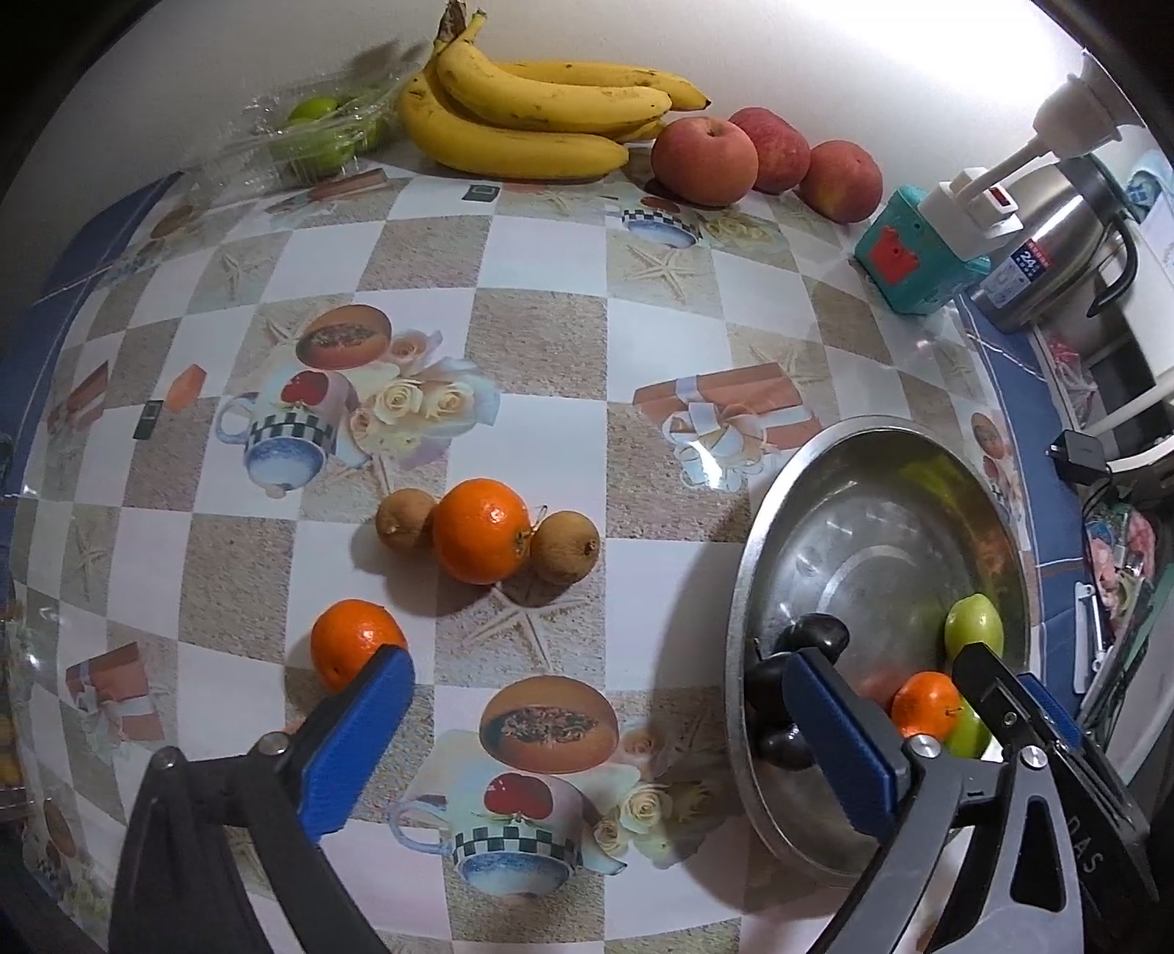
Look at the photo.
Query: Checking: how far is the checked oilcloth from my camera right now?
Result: 0.201 meters
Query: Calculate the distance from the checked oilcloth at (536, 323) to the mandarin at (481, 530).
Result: 0.114 meters
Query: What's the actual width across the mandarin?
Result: 0.034 meters
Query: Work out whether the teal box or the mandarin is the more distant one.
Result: the teal box
